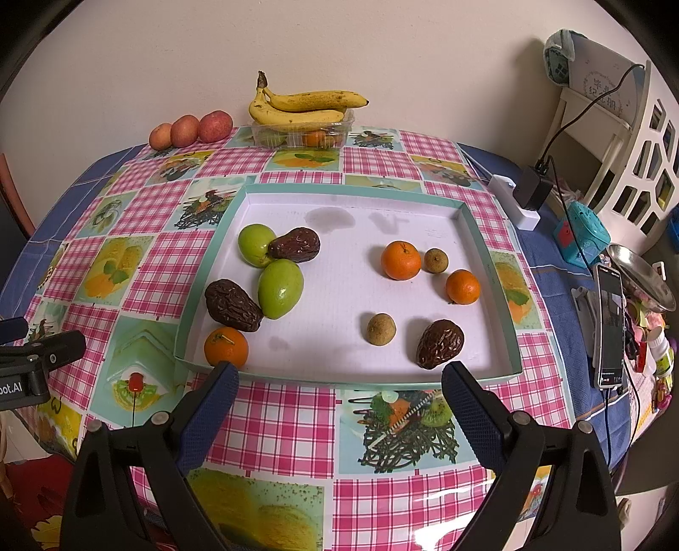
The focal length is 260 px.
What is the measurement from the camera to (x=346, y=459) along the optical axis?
0.529 feet

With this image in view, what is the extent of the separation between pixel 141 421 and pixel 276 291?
17.4cm

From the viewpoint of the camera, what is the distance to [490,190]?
373 millimetres

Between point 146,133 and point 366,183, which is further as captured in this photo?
point 146,133

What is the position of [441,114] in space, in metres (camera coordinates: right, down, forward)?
(0.235, -0.405, 0.461)

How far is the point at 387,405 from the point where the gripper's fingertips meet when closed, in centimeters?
9.0

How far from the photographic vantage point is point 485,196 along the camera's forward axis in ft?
1.168

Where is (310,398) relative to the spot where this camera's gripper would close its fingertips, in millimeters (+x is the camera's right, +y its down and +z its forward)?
(-23, 48, 61)

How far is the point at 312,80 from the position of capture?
42.2 cm

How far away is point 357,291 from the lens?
24.7 centimetres

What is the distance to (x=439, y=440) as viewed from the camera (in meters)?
0.170

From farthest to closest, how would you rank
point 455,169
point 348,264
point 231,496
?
point 455,169
point 348,264
point 231,496

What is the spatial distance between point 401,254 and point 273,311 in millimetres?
126

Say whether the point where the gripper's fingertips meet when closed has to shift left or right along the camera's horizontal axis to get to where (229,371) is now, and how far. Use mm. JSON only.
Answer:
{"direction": "left", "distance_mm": 45}

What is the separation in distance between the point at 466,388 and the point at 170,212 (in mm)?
404

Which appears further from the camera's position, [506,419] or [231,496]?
[231,496]

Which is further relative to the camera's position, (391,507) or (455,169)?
(455,169)

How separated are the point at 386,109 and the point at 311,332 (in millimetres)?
520

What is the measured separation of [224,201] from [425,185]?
0.297 meters

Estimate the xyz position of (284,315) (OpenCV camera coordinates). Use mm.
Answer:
(-48, 22, 229)

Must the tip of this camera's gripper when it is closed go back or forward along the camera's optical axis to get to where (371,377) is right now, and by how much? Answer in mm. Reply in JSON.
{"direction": "forward", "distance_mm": 73}

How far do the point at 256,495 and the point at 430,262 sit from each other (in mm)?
260

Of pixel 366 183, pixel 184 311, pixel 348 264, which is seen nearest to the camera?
pixel 184 311

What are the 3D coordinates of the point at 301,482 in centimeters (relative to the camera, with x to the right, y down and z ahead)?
(-2.6, 13.6, 14.7)

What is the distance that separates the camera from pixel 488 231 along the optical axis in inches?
12.54

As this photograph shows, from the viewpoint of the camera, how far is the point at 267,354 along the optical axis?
20.8 centimetres

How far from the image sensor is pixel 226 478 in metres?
0.142
